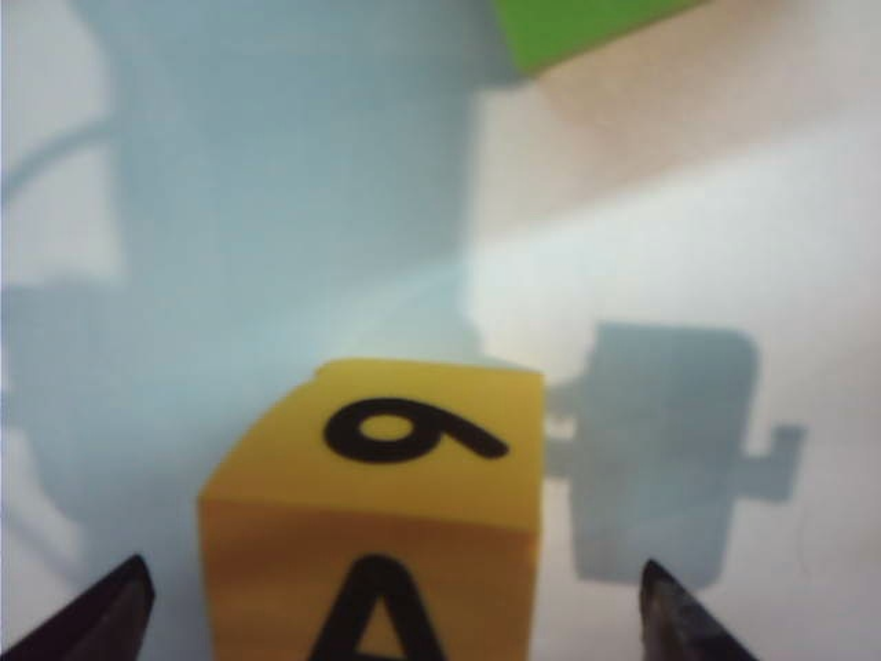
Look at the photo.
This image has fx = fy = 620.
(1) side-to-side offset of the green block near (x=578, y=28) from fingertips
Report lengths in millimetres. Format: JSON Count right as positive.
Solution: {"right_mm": 21}
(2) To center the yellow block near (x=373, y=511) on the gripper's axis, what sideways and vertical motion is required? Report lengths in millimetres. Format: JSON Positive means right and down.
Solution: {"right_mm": -1, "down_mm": -17}
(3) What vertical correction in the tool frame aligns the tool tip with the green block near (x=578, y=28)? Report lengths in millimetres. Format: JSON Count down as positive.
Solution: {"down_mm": -75}
